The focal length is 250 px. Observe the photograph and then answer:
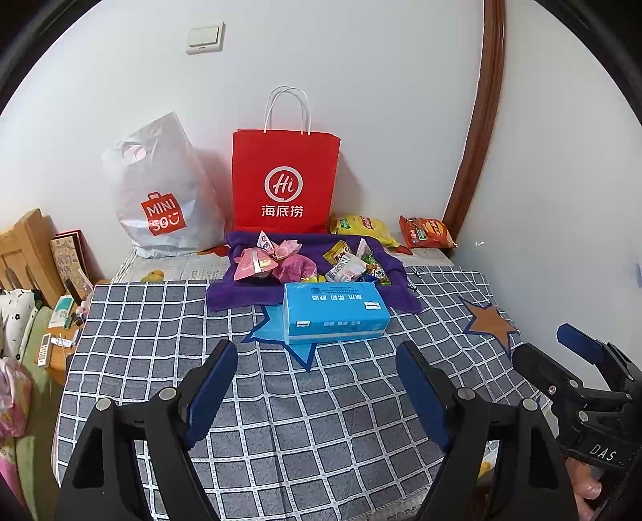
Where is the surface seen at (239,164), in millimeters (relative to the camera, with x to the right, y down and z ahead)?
(-162, -240, 467)

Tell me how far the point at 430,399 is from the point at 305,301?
293mm

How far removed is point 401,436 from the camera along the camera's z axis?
0.851 feet

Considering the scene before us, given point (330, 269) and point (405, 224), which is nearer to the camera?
point (330, 269)

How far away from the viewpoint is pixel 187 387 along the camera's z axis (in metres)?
0.07

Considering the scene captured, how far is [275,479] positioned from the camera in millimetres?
202

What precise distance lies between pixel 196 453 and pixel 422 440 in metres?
0.28

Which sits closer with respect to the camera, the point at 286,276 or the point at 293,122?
the point at 286,276

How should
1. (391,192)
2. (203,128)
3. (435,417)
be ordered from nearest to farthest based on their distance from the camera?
(435,417) → (203,128) → (391,192)

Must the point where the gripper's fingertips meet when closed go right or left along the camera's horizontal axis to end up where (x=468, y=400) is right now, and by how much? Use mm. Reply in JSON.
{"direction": "right", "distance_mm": 53}

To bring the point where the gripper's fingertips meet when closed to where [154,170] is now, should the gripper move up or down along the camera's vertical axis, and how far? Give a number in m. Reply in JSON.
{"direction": "up", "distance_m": 0.242}

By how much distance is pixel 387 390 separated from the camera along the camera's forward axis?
30.8cm

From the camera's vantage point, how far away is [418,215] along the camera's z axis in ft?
2.50

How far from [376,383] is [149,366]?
0.33m

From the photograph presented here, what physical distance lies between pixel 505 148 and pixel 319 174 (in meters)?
0.58

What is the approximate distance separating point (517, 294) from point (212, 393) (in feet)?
2.46

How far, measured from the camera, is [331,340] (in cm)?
37.8

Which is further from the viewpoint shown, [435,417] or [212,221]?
[212,221]

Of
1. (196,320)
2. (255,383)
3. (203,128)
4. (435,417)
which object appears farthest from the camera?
(203,128)

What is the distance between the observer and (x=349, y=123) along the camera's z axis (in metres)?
0.54

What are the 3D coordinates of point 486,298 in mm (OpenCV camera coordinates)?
(436, 51, 525)

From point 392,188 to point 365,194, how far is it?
0.292 ft

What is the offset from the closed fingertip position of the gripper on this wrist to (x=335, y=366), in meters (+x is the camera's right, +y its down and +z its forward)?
(0.028, 0.093, 0.214)

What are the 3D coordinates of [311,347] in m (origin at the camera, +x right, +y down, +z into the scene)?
(-0.007, 0.106, 0.369)

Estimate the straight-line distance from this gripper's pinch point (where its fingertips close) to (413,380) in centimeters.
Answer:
5.7

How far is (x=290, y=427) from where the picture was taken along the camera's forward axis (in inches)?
10.11

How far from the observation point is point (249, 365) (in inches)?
12.81
